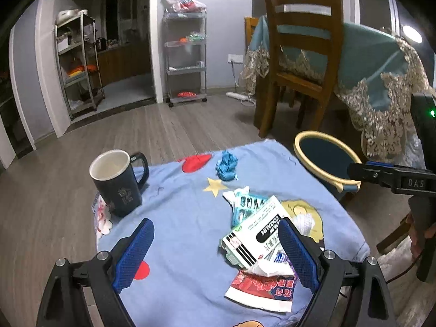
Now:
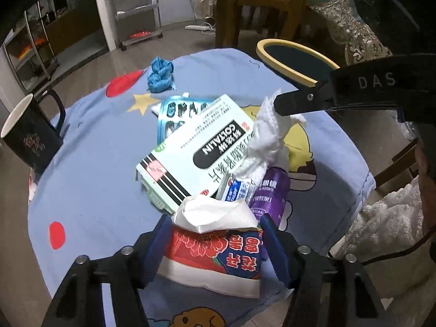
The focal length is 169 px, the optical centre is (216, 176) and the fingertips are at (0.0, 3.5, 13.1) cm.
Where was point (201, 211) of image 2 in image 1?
[268, 266]
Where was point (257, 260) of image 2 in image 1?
[292, 291]
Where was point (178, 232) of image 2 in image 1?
[250, 277]
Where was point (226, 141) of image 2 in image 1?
[273, 226]
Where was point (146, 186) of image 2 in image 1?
[227, 251]
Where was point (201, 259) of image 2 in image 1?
[262, 291]
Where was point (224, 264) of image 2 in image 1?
[273, 294]
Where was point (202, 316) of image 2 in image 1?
[251, 325]
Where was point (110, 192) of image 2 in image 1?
[194, 250]
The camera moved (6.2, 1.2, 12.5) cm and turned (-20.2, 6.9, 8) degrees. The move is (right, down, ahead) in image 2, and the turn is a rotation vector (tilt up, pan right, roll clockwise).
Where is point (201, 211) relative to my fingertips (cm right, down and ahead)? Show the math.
Match in image 1: (268, 266)
Lens distortion: too large to triangulate
Estimated depth ≈ 11.1 cm
Right of the camera = (x - centre x) × depth / focal length = (201 - 216) × 11.1 / 169 = -1.0 cm
Down from the camera = (y - centre y) × depth / focal length = (211 - 176) × 11.1 / 169 = 2.3 cm
Offset = (right, down, depth) - fingertips = (-1.0, 2.3, 11.1) - (0.0, 3.5, 13.1) = (-1.0, -1.2, -2.0) cm
Would the fingertips close on that exact spot? maybe
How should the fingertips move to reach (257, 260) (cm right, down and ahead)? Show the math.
Match in image 1: (292, 291)
Lens distortion: too large to triangulate
Estimated depth ≈ 11.4 cm
Right of the camera ≈ 3.1 cm
Down from the camera ≈ 6.4 cm
Offset = (right, down, depth) - fingertips = (3.1, 6.4, 11.4) - (0.0, 3.5, 13.1) = (3.1, 2.9, -1.7) cm
Would the fingertips close on that exact spot? no
